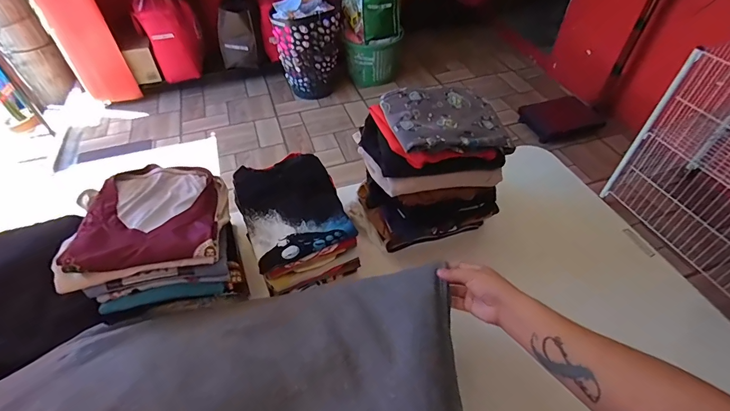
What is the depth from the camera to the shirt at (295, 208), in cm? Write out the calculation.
Edges: (241, 165), (283, 273)
Physical size across the line of sight ≈ 21.3 cm
Apparent size = √((283 − 241)² + (273 − 165)²) = 116 px
Focal length ≈ 370 px
Depth = focal length × physical size ÷ apparent size = 370 × 21.3 ÷ 116 = 67.9 cm
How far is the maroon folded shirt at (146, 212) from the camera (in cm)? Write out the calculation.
Edges: (57, 258), (218, 231)
Physical size across the line of sight ≈ 26.7 cm
Apparent size = √((218 − 57)² + (258 − 231)²) = 163 px
Depth = focal length × physical size ÷ apparent size = 370 × 26.7 ÷ 163 = 60.6 cm
